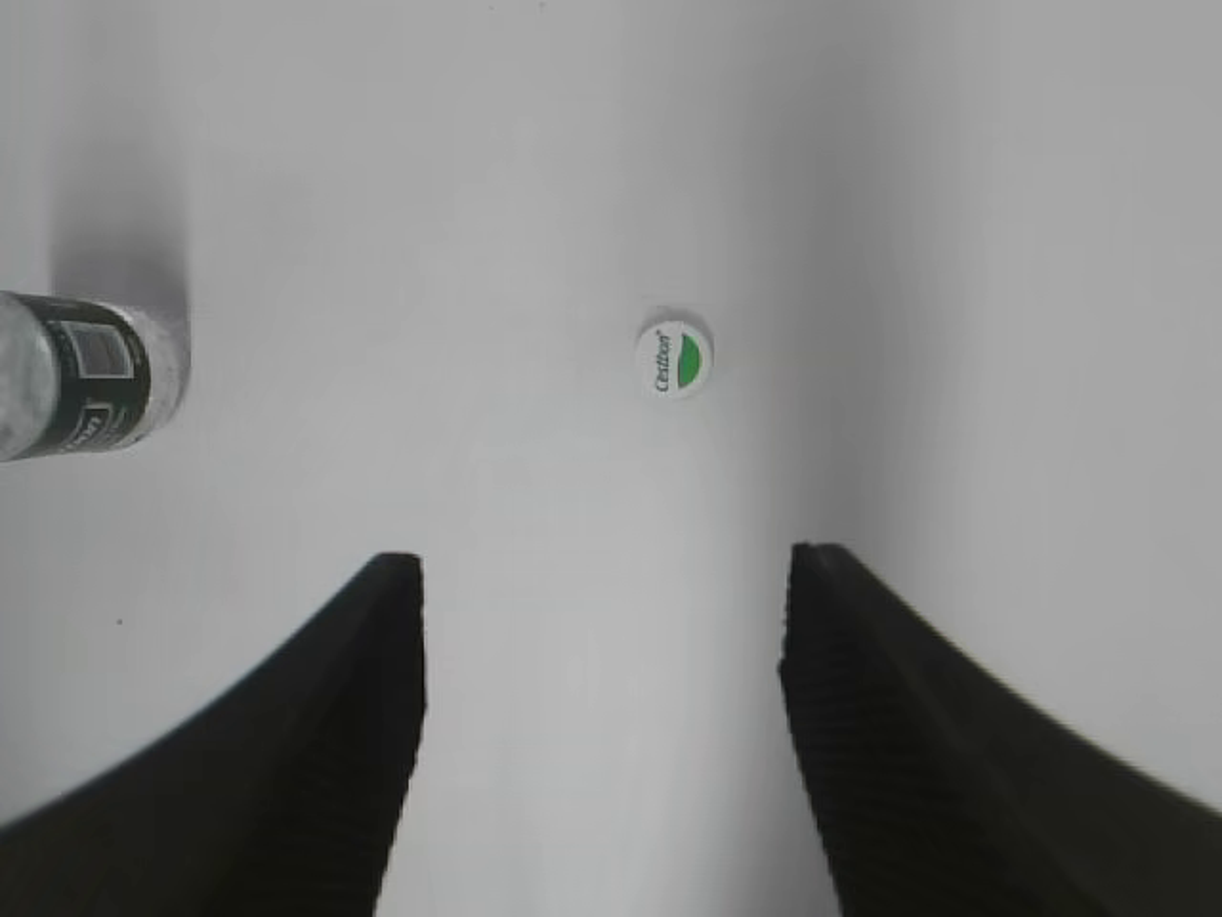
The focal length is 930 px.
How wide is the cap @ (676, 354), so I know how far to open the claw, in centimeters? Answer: 3.0 centimeters.
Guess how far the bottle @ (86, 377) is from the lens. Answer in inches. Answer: 12.9 inches.
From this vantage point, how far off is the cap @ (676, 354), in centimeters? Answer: 36.5 centimeters.
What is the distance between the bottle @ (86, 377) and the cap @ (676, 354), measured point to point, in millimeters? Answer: 211 millimeters.
